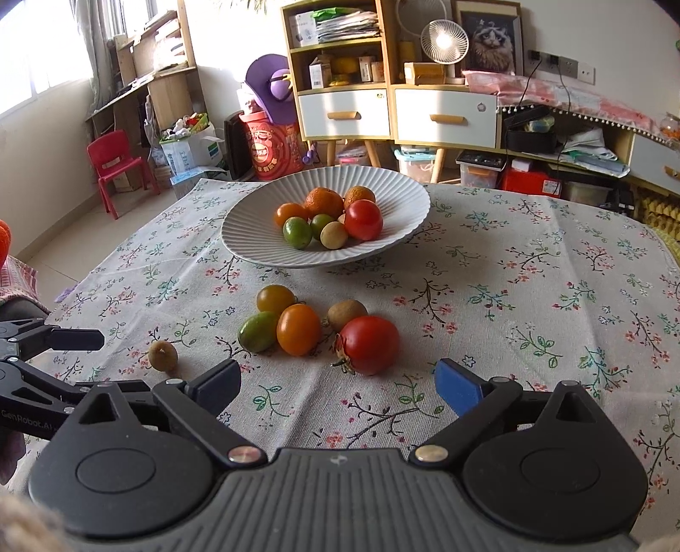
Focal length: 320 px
To centre the lone brown longan in a zoomed-in view, which direction should the image itself be dragged, left or right?
=> right
Tracing a straight line with your finger from the lone brown longan toward the orange tomato at (298,329), do you move right or left?
=> right
